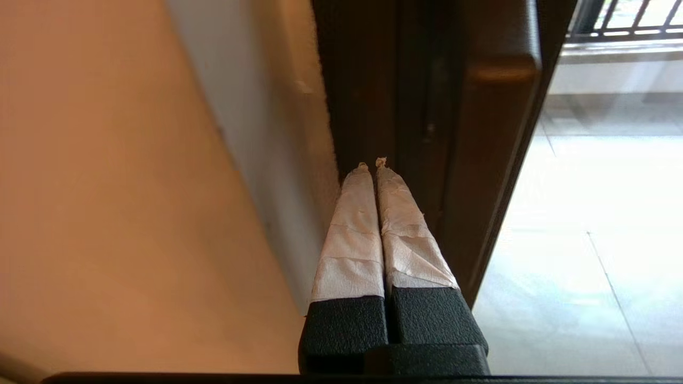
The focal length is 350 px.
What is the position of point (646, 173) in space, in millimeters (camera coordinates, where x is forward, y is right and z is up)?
(1359, 1199, 93)

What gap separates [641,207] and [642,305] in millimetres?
397

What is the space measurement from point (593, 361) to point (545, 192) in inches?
24.18

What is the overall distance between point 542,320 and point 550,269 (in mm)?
190

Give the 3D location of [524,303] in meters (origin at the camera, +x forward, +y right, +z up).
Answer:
(1.087, 0.573, -0.337)

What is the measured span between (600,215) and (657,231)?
0.180m

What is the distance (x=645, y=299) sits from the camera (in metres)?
1.086

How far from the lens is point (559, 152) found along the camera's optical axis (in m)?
1.462

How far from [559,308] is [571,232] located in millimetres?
303

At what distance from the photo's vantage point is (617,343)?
1.006 metres

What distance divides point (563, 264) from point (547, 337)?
27.3 centimetres

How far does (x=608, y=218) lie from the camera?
125.6 centimetres

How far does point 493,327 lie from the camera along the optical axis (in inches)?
41.09

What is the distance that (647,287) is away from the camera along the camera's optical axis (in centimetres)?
110.7

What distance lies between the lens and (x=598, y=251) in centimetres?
118.1

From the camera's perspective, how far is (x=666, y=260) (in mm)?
1146

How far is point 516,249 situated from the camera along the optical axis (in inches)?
47.61

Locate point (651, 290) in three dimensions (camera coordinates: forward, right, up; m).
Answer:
(1.100, 0.986, -0.299)
